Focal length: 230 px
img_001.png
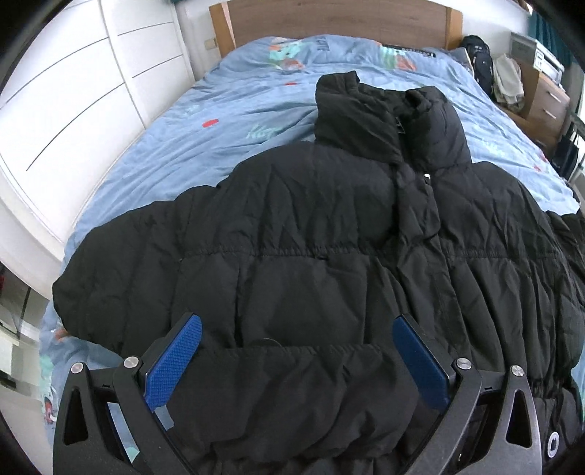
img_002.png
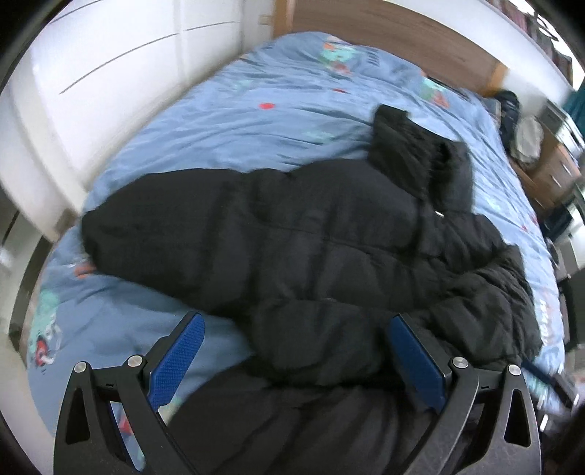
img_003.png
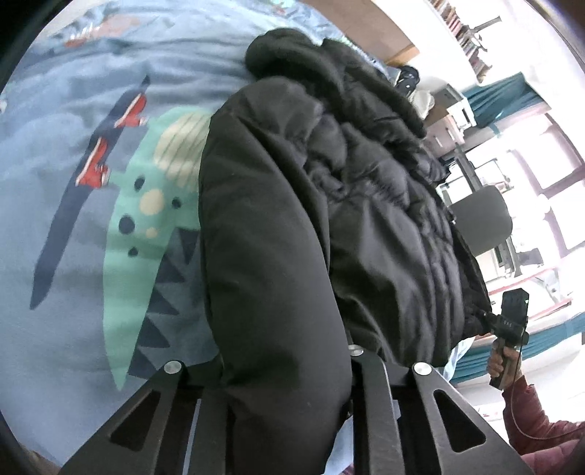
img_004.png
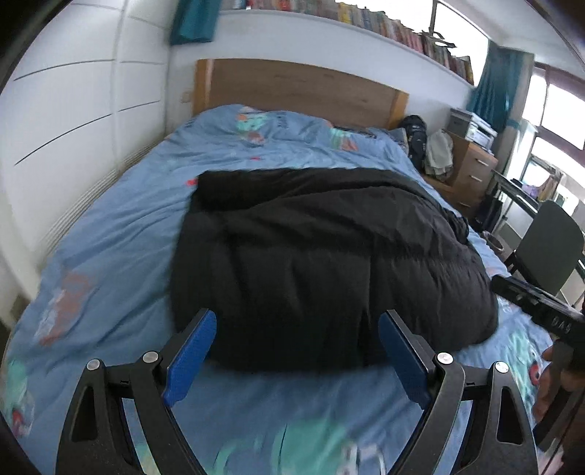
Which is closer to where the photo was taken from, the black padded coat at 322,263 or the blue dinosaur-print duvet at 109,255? the black padded coat
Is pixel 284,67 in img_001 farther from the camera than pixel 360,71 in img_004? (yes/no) no
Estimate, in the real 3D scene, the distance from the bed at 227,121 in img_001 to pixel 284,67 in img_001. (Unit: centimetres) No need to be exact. 58cm
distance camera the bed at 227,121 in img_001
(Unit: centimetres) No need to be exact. 50cm
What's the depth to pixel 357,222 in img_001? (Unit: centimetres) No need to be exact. 21cm
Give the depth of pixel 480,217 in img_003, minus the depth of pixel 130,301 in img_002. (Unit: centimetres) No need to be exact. 93cm
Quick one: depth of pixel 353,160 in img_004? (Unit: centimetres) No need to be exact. 102cm
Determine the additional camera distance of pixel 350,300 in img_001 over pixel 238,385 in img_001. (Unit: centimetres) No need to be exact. 4cm
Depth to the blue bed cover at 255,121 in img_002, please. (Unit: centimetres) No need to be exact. 50cm
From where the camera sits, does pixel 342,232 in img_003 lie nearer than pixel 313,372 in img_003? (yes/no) no
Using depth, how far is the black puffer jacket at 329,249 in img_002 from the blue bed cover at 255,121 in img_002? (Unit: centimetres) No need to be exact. 42cm
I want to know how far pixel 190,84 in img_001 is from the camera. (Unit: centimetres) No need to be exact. 114cm
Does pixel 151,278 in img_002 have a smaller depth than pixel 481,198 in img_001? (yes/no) no
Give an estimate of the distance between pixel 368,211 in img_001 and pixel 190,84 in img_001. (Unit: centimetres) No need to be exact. 167cm
